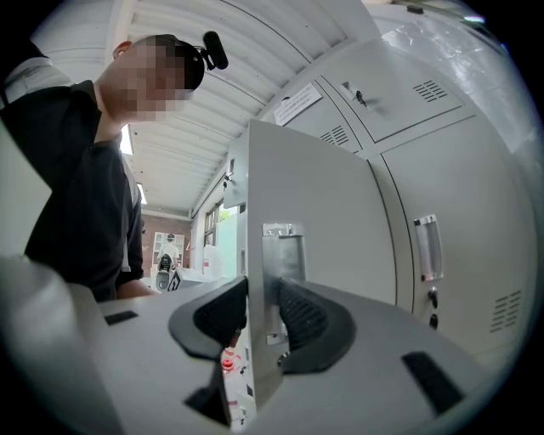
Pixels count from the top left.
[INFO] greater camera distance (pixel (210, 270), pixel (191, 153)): pixel (191, 153)
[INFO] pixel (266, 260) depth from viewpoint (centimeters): 11
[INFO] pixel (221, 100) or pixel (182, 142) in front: pixel (221, 100)
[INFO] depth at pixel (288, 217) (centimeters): 13
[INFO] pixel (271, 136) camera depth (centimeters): 14
